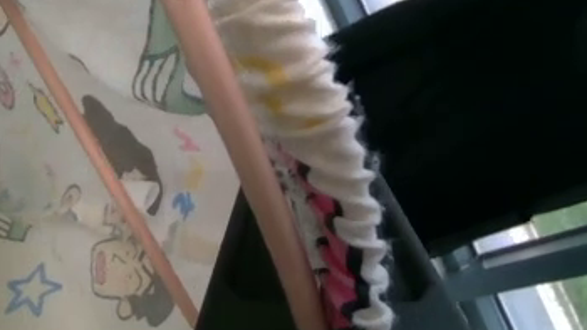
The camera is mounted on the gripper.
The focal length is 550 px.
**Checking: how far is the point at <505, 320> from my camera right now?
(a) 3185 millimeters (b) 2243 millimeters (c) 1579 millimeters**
c

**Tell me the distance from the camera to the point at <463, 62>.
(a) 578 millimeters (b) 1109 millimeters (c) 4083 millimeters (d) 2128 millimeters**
a

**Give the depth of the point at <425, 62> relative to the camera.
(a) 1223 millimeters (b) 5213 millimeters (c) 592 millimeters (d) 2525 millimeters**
c

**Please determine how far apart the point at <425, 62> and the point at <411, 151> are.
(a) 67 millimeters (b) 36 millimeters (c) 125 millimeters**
c

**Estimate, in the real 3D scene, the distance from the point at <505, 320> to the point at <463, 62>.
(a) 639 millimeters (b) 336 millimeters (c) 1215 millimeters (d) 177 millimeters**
c

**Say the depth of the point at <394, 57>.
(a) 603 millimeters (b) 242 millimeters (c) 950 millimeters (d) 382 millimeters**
a

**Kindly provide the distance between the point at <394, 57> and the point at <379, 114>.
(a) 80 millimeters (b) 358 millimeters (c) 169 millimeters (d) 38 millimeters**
a

